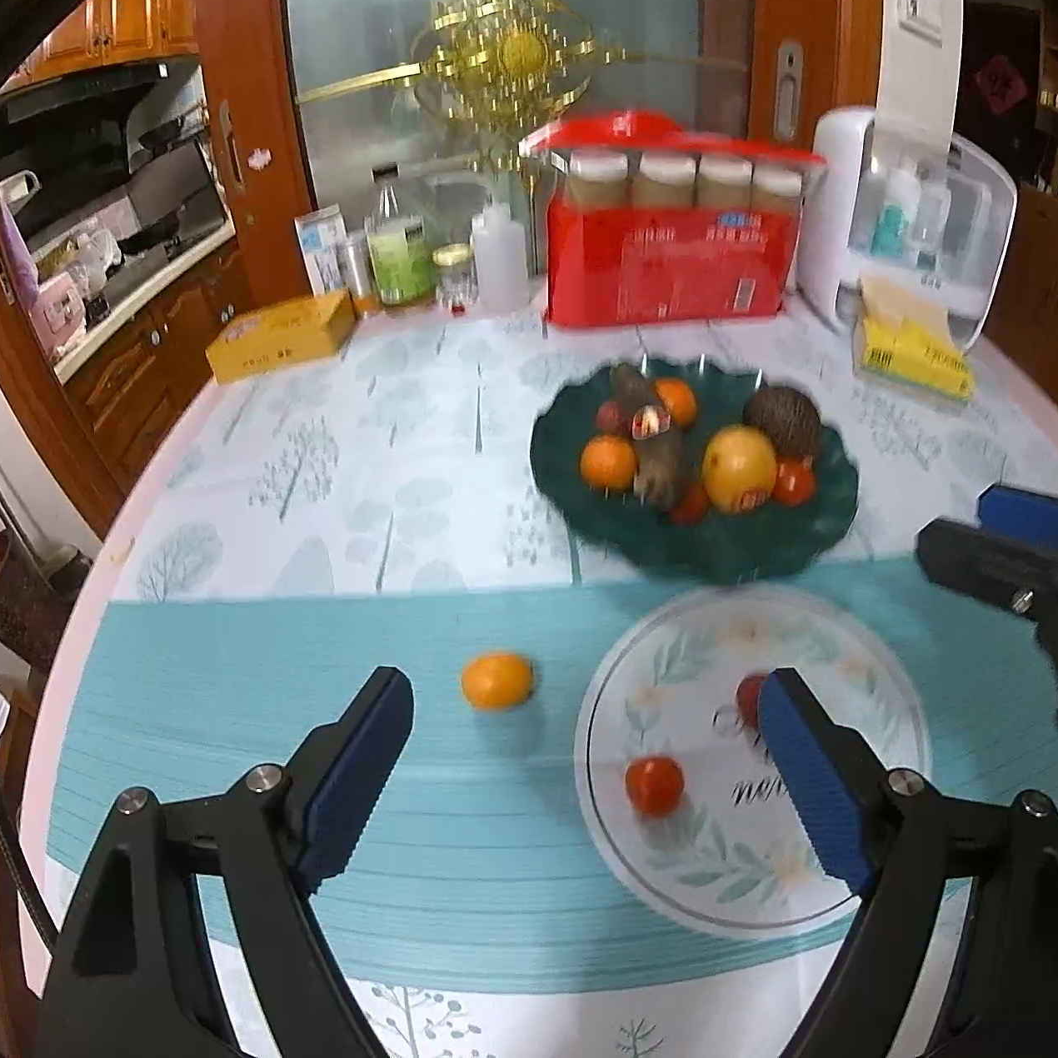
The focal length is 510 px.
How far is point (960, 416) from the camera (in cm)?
43.6
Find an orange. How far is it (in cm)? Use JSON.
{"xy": [607, 466], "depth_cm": 32.7}
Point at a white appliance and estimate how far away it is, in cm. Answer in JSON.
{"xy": [843, 210], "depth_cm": 42.4}
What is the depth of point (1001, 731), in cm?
22.6
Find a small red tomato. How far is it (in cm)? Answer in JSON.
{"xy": [654, 781], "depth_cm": 21.2}
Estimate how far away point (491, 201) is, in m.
0.48
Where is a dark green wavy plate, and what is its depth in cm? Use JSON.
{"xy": [774, 541], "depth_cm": 32.2}
